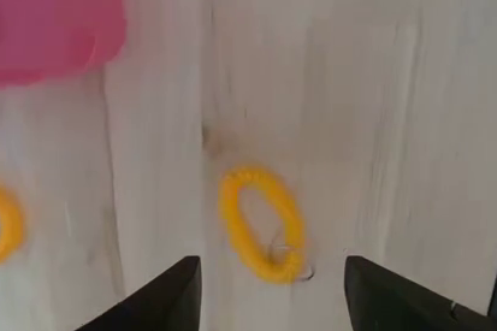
Does dragging the pink tray at (51,29) rightward take it away from the middle of the image?
A: no B: yes

A

Is a rightward sweep from the image centre the one that risks meeting the pink tray at (51,29)?
A: yes B: no

B

